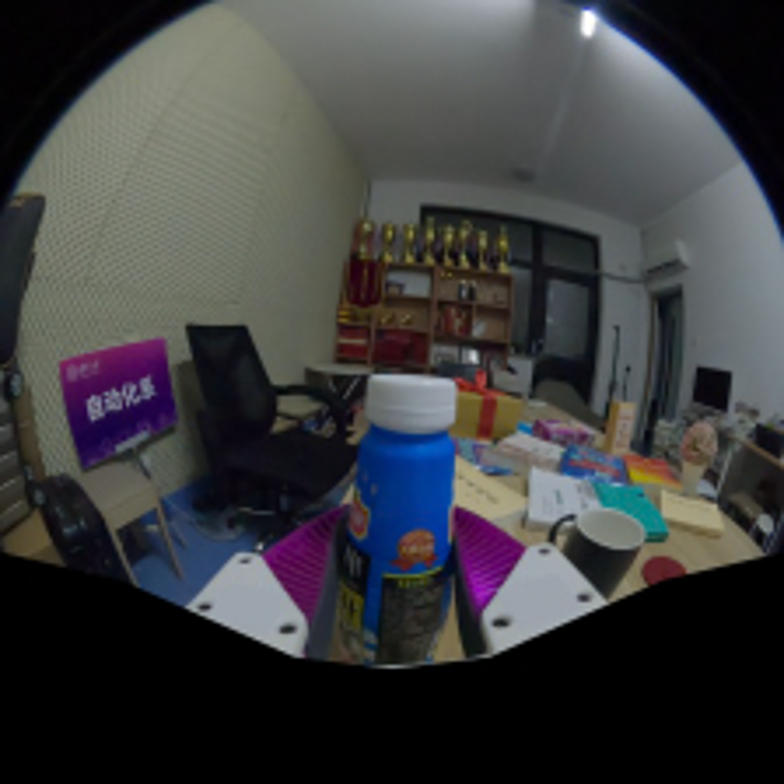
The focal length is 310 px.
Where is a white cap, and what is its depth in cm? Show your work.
Position in the image: (400, 404)
Edge pixels: (409, 376), (409, 432)
Span in pixels = 432 - 376 = 56 px
Real span ≈ 1.8 cm
Depth = focal length · real span / span in pixels = 310 · 1.8 / 56 = 10.0 cm
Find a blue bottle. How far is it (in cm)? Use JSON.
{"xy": [397, 582], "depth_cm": 9.8}
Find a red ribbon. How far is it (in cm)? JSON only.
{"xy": [481, 386], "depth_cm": 83.1}
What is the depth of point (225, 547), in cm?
107.3
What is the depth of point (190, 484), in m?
1.36
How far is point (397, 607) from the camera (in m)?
0.10
